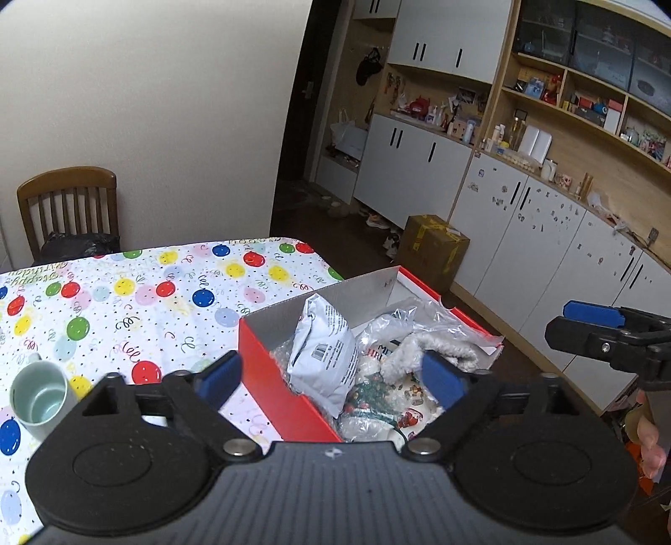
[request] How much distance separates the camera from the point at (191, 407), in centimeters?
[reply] 7.4
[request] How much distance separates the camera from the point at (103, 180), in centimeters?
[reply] 83.4
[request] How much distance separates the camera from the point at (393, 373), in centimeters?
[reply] 33.3
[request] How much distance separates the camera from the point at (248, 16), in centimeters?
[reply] 84.8
